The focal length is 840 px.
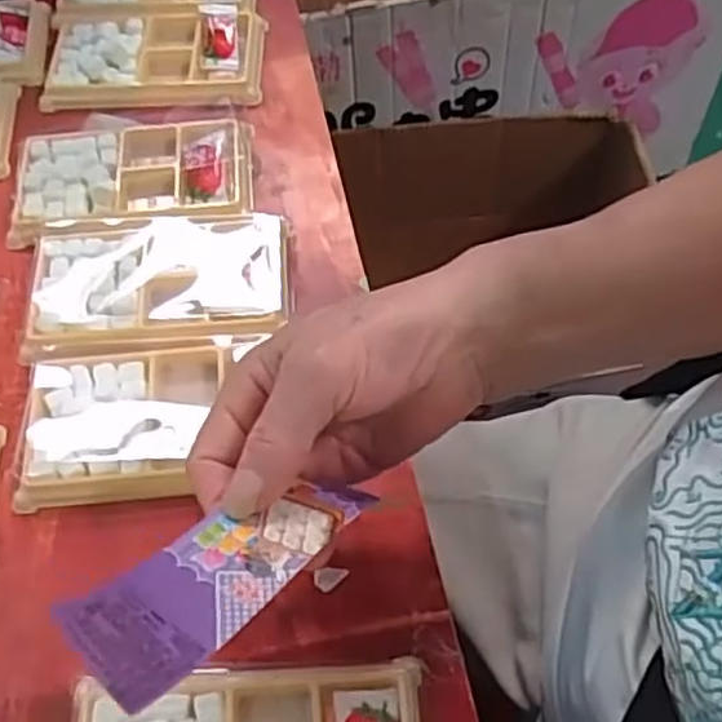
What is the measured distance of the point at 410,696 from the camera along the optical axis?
330mm

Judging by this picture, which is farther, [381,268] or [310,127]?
[381,268]

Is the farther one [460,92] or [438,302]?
[460,92]

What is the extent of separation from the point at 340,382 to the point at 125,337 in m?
0.177

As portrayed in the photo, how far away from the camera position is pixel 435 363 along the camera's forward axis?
0.303 m

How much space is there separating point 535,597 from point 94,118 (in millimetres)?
391

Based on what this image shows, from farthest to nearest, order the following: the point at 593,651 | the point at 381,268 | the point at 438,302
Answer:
1. the point at 381,268
2. the point at 593,651
3. the point at 438,302

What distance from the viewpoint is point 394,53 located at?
2.609ft

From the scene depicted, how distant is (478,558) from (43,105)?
0.389 meters

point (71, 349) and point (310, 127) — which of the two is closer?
point (71, 349)

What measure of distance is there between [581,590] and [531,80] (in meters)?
0.618

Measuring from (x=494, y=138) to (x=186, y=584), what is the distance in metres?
0.694

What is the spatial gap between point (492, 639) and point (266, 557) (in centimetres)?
25.7

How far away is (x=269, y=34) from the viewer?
0.568m

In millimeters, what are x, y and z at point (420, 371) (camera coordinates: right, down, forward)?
(21, 4, 299)

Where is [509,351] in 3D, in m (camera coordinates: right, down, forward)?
(0.055, -0.003, 0.320)

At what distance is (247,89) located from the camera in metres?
0.527

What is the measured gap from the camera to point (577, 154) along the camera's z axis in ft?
2.829

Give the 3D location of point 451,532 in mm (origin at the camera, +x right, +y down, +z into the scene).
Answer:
(54, 104, 508)

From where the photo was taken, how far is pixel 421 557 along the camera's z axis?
36.9cm

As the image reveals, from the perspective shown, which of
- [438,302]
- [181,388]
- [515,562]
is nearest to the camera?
[438,302]

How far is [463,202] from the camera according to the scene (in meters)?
0.925

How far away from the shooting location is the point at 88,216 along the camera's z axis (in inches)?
18.42
